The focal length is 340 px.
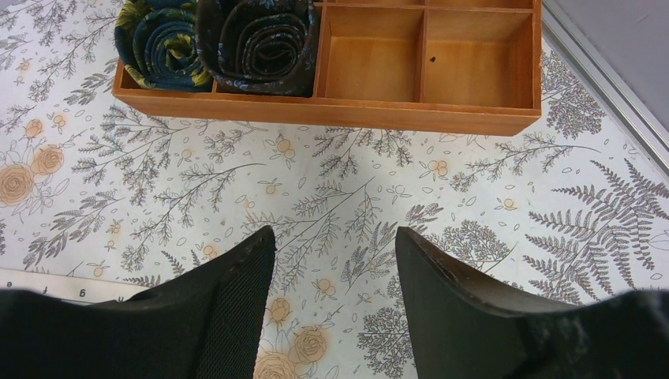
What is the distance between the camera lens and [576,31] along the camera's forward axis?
0.313m

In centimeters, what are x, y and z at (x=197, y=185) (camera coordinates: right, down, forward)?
(-13.1, -0.7, 31.7)

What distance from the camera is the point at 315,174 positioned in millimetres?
311

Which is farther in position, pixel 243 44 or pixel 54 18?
pixel 54 18

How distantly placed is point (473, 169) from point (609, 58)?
16.3cm

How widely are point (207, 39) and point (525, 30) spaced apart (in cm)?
25.5

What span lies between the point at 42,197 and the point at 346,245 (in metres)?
0.297

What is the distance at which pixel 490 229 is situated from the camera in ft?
0.962

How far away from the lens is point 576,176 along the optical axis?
11.59 inches

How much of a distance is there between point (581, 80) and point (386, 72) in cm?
17.6

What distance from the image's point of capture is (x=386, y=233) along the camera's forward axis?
0.299 metres

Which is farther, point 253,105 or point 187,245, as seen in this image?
point 187,245

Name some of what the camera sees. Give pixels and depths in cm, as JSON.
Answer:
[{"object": "compartment tray", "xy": [330, 110], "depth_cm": 27.6}]

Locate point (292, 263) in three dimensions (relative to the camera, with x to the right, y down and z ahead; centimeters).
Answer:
(-4.0, 6.2, 30.1)

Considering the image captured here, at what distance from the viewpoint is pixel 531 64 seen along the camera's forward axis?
0.265m

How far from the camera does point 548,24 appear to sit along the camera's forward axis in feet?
1.036

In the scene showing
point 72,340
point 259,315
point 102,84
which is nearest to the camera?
point 72,340

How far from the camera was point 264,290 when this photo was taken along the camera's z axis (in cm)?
12.8
